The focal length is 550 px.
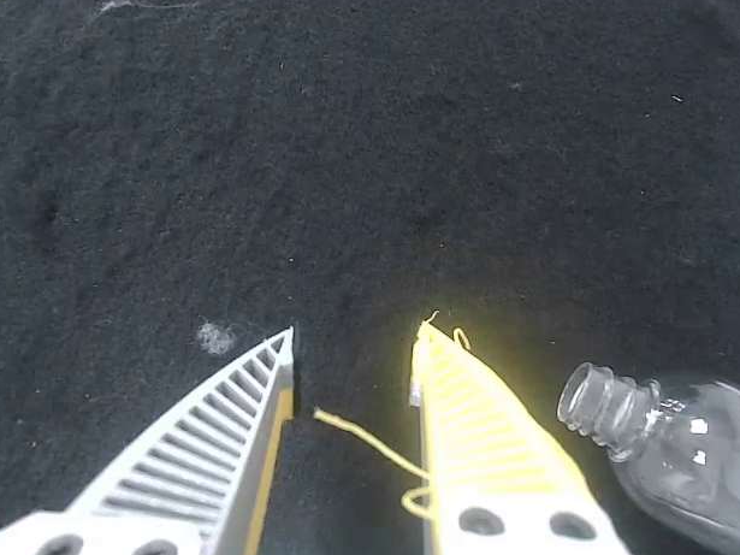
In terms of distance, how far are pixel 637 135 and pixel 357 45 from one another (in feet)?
0.371

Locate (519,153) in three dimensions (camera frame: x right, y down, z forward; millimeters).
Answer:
(55, -46, 203)

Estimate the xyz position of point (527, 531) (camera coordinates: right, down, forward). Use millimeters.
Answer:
(22, 35, 76)

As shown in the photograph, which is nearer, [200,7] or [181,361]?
[181,361]

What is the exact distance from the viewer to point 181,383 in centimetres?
16.2

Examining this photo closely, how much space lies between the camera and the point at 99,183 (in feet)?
0.613

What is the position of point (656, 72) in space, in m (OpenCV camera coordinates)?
(0.115, -0.082, 0.222)

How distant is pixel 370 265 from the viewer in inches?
7.13

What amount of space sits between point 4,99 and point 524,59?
0.199 metres

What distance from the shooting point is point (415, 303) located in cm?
17.7

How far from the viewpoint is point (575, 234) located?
0.191m

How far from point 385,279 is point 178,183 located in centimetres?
8.0

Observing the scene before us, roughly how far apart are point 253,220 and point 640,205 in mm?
136

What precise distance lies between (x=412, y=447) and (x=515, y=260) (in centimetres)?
7.1

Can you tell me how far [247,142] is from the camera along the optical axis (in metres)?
0.197

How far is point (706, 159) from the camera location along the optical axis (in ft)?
0.678

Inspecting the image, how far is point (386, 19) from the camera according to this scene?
0.225 meters

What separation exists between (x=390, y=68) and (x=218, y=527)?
0.598ft

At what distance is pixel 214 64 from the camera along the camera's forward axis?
0.209 metres
